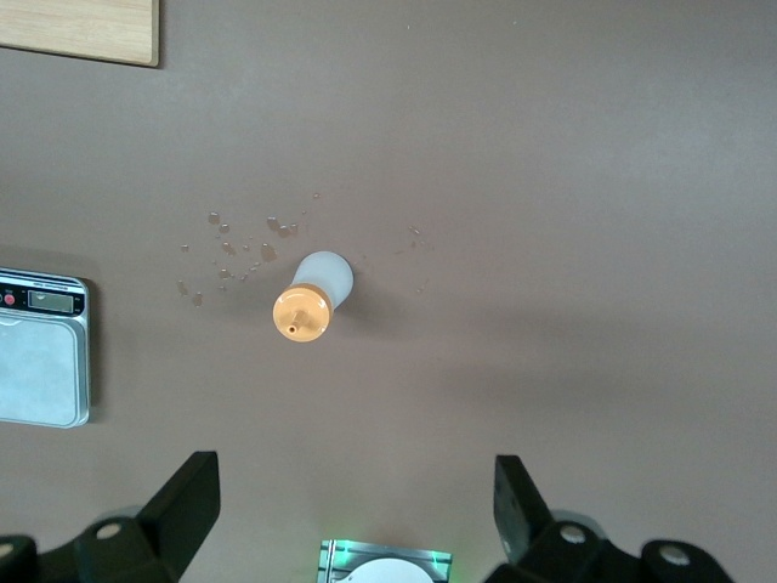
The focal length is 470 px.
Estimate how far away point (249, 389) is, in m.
0.63
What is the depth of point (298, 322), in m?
0.42
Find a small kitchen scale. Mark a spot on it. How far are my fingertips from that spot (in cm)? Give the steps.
Where the fingertips would meet: at (360, 464), depth ≈ 16.4 cm
Small kitchen scale: at (44, 309), depth ≈ 57.9 cm
Forward = object depth - fingertip depth = 57.9 - 16.4 = 41.5 cm
Right of the fingertips ≈ -42.2 cm
Down from the fingertips ≈ -4.0 cm
Total distance = √(forward² + right² + down²) = √(41.5² + (-42.2)² + (-4.0)²) = 59.3 cm
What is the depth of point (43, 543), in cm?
68.7
